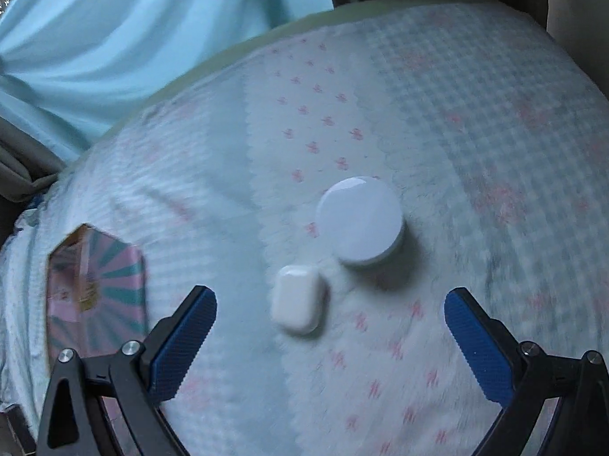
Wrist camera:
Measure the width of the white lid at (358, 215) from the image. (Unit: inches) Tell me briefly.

Just about 2.4 inches.

